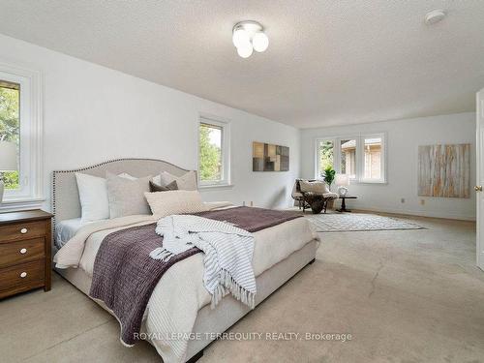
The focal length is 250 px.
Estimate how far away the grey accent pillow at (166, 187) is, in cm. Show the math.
Endpoints: (149, 186), (177, 186)
Real span ≈ 32.7 cm
Span in the image = 177 − 149 = 28 px
Depth = focal length × real span ÷ span in the image = 250 × 32.7 ÷ 28 = 292.0 cm
